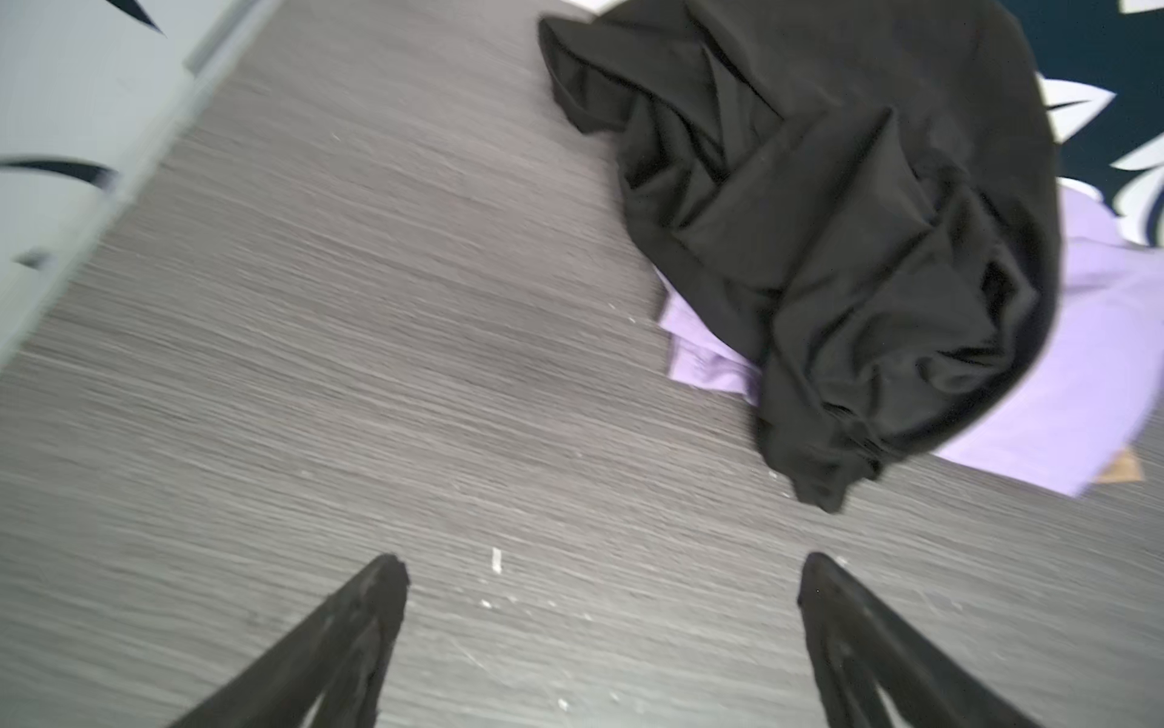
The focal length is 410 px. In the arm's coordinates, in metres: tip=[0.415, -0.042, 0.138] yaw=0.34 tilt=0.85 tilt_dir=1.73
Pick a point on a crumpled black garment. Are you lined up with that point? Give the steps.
Crumpled black garment: at (818, 219)
Going straight down, the gripper lands at: (542, 546)
Gap right in the picture ≈ 0.125 m
Gap up in the picture ≈ 0.144 m
Picture right, in the arm's axes = (cos(yaw), sin(yaw)) = (cos(0.34), sin(0.34)) = (0.943, 0.333)
Picture up, in the arm's axes = (-sin(yaw), cos(yaw)) = (-0.333, 0.943)
Move = gap right × picture right + gap up × picture up = 0.125 × (0.943, 0.333) + 0.144 × (-0.333, 0.943) = (0.070, 0.177) m
Target = tip + move = (0.415, -0.042) + (0.070, 0.177) = (0.485, 0.135) m
Length of the move = √(0.070² + 0.177²) = 0.190 m
Lined up (within 0.02 m)? 0.190 ≥ 0.02, so no
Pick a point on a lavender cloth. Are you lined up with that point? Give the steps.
Lavender cloth: at (1072, 377)
Going straight down, the gripper lands at: (542, 546)
Gap right in the picture ≈ 0.341 m
Gap up in the picture ≈ 0.091 m
Picture right, in the arm's axes = (cos(yaw), sin(yaw)) = (cos(0.34), sin(0.34)) = (0.943, 0.333)
Picture up, in the arm's axes = (-sin(yaw), cos(yaw)) = (-0.333, 0.943)
Move = gap right × picture right + gap up × picture up = 0.341 × (0.943, 0.333) + 0.091 × (-0.333, 0.943) = (0.291, 0.199) m
Target = tip + move = (0.415, -0.042) + (0.291, 0.199) = (0.706, 0.157) m
Length of the move = √(0.291² + 0.199²) = 0.353 m
Lined up (within 0.02 m)? 0.353 ≥ 0.02, so no
